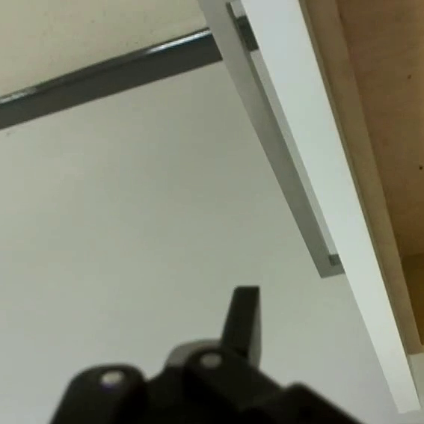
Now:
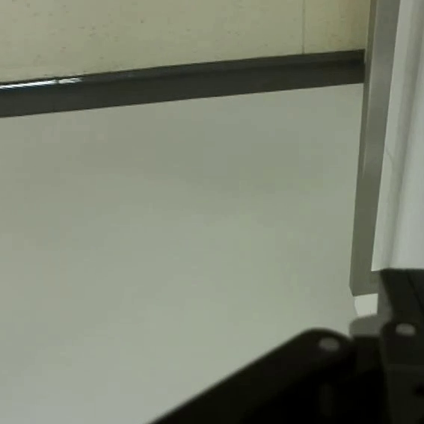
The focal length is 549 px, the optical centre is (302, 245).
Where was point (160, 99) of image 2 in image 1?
hidden
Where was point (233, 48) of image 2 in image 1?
out of view
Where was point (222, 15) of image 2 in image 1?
out of view
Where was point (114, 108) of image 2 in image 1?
hidden
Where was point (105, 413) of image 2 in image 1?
[315, 336]
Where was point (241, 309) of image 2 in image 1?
out of view
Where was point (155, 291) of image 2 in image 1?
hidden
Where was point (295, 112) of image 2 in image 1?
out of view
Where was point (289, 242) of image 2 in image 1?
out of view
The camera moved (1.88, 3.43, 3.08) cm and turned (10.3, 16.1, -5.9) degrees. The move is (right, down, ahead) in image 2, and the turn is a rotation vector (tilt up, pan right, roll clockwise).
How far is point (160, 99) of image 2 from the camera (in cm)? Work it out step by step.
In image 1: hidden, so can't triangulate
Estimated depth ≈ 83.5 cm
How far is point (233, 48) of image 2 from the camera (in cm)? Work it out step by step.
In image 1: out of view, so can't triangulate
Estimated depth ≈ 87.5 cm
